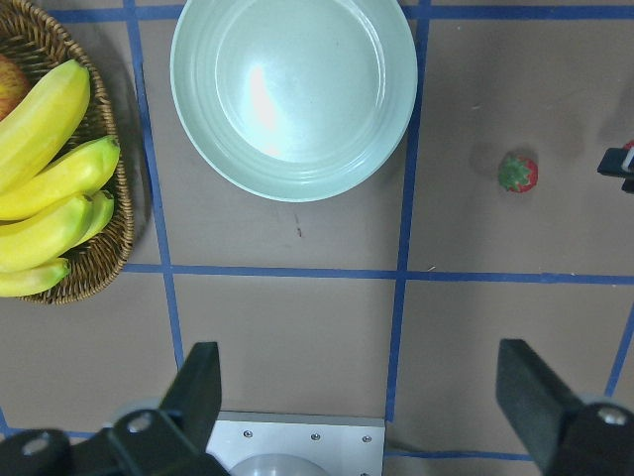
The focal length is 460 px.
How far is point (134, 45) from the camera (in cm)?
38.7
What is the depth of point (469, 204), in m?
0.429
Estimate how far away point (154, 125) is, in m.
0.413
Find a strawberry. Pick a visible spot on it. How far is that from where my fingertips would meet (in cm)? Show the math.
Where the fingertips would meet: at (358, 349), depth: about 15.9 cm
Strawberry: at (518, 169), depth: about 38.8 cm
Forward = object depth - fingertip depth = 38.8 - 15.9 = 22.9 cm
Right of the fingertips: about 15.1 cm
Down from the fingertips: about -9.5 cm
Distance = sqrt(forward^2 + right^2 + down^2) = sqrt(22.9^2 + 15.1^2 + (-9.5)^2) = 29.0 cm
